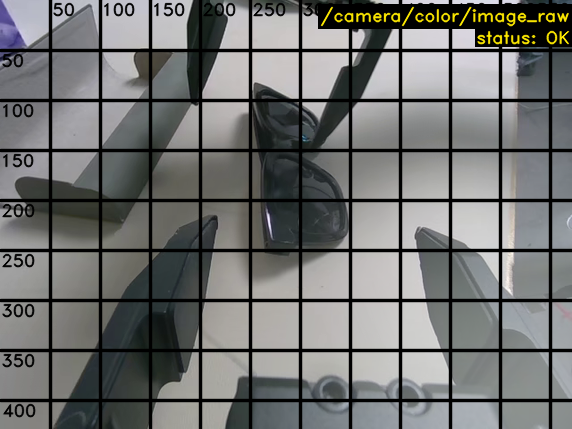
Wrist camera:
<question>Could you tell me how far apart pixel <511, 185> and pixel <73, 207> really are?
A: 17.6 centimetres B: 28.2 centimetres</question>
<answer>B</answer>
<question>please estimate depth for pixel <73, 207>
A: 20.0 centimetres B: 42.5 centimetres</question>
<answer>A</answer>
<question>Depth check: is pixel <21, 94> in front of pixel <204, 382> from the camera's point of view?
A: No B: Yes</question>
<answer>A</answer>
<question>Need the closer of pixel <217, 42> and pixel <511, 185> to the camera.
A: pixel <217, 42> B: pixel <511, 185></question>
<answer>A</answer>
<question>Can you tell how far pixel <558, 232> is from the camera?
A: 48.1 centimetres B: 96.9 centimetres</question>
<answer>A</answer>
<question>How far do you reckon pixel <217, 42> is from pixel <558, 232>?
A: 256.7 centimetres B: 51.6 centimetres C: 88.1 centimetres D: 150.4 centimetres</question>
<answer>B</answer>
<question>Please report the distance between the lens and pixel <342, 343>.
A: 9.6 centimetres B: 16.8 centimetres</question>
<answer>B</answer>
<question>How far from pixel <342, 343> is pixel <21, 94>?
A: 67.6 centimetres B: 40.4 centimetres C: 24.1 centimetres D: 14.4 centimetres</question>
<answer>C</answer>
